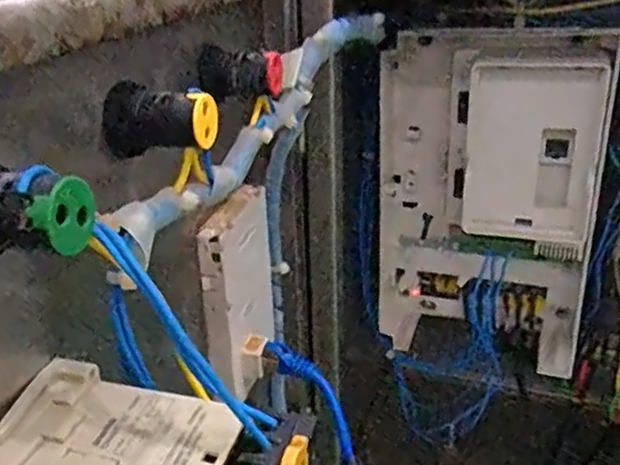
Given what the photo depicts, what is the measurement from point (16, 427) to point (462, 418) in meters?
0.492

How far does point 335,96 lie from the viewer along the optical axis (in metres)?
0.416

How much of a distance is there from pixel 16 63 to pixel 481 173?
0.357m

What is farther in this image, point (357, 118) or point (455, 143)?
point (455, 143)

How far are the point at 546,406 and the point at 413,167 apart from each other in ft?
0.928

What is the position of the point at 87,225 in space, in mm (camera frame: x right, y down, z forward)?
(-59, -2, 173)

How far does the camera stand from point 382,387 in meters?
0.584

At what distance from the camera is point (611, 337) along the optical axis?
2.113 feet

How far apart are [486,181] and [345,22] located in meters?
0.156

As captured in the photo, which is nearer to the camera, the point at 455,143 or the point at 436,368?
the point at 455,143

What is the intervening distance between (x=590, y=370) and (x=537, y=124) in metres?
0.302

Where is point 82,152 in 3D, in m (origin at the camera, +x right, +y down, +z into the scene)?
(-0.081, -0.028, 0.231)

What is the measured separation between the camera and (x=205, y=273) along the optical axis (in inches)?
13.03

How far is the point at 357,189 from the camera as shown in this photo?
0.482 m

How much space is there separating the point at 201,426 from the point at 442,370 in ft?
1.421

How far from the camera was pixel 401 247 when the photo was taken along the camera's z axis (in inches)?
21.87

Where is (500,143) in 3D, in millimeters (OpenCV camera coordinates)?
(129, -61, 460)

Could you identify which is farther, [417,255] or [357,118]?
[417,255]

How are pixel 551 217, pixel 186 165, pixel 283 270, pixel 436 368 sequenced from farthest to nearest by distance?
pixel 436 368
pixel 551 217
pixel 283 270
pixel 186 165

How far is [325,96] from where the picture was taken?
0.413m

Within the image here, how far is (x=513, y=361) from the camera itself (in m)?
0.653

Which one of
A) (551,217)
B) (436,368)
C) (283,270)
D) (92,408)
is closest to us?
(92,408)

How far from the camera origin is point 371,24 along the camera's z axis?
403 mm
